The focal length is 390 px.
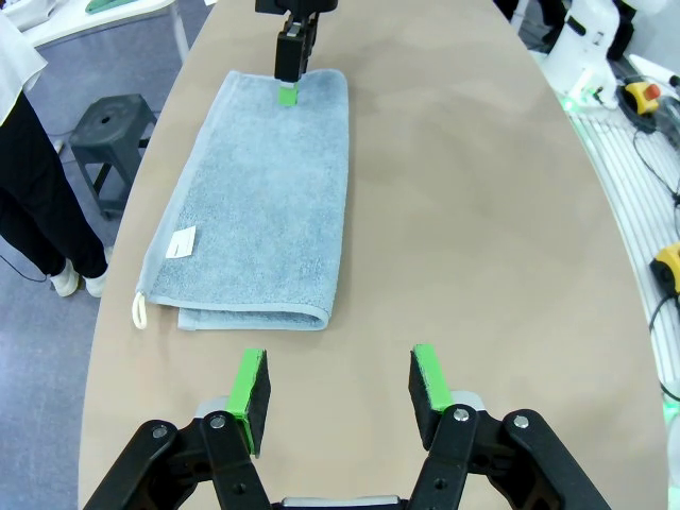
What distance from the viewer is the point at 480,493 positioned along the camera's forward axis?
0.267 meters

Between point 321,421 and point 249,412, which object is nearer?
point 249,412

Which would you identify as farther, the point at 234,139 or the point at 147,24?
the point at 147,24

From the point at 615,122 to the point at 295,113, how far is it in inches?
30.45

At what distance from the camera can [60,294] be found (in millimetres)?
1226

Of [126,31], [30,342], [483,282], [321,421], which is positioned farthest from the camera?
[126,31]

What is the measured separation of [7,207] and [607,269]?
1.371 meters

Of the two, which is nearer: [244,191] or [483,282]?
[483,282]

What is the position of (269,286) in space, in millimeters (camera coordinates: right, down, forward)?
(-64, 22, 350)

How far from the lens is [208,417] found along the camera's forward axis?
9.7 centimetres

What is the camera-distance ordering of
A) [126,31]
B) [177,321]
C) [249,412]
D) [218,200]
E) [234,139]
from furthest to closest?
[126,31]
[234,139]
[218,200]
[177,321]
[249,412]

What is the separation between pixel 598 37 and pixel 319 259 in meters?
0.753

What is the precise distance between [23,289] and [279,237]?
158.7 centimetres

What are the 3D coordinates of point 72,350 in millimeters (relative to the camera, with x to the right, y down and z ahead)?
(-993, 329, 1171)

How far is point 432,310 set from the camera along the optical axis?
34.4cm

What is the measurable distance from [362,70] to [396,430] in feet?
1.536

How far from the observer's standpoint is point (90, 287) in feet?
3.986

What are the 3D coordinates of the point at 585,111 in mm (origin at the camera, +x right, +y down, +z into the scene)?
(562, -343, 702)

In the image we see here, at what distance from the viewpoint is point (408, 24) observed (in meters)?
0.587

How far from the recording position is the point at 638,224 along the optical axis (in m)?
0.577

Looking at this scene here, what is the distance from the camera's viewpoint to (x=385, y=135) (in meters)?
0.446

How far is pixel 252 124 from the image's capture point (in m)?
0.448

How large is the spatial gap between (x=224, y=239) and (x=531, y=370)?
32.2 centimetres
